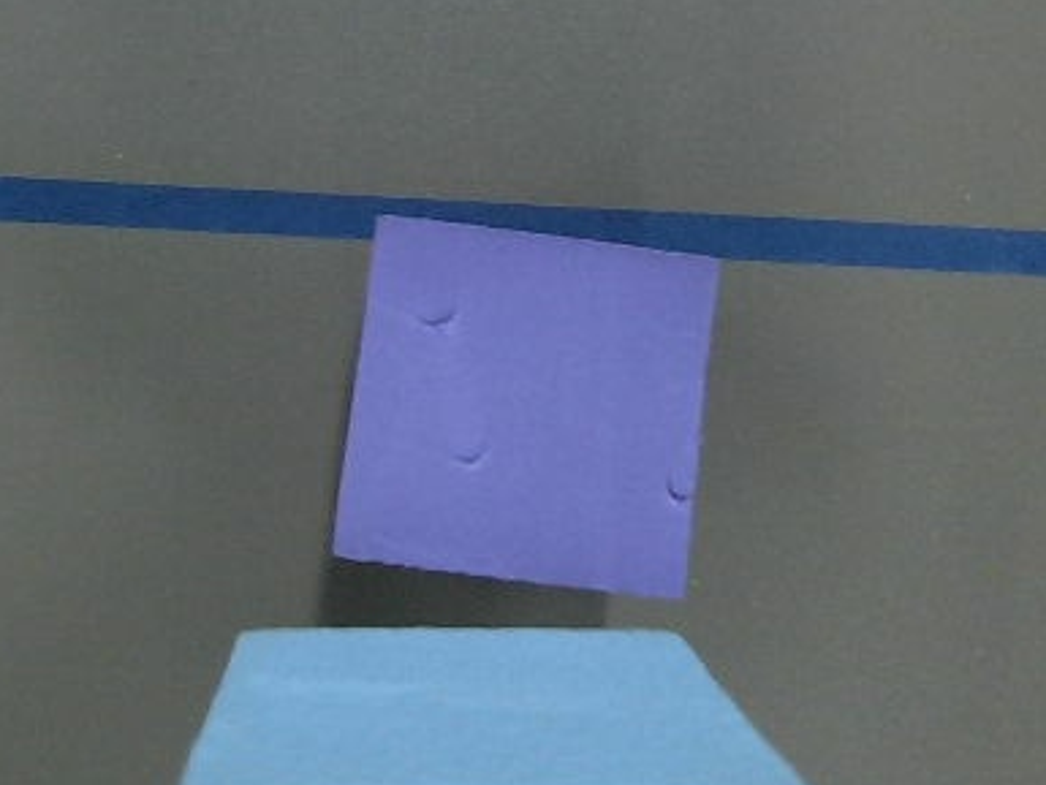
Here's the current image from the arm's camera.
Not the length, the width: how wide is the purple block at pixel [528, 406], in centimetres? around 6.0 cm
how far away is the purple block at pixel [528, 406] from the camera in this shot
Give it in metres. around 0.218 m
